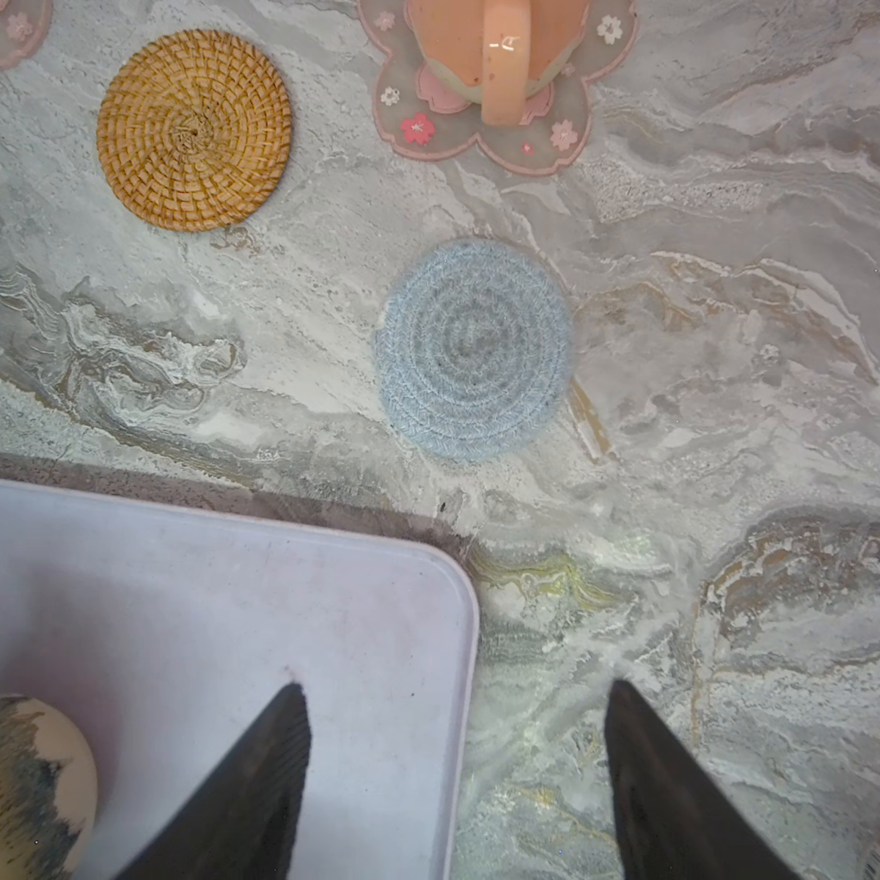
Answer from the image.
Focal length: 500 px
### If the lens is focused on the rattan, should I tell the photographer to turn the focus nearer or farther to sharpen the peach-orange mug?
nearer

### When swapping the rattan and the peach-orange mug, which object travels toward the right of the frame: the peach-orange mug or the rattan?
the rattan

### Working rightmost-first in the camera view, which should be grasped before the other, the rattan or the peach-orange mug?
the peach-orange mug

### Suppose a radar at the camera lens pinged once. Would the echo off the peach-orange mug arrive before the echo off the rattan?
yes

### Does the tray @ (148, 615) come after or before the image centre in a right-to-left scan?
after

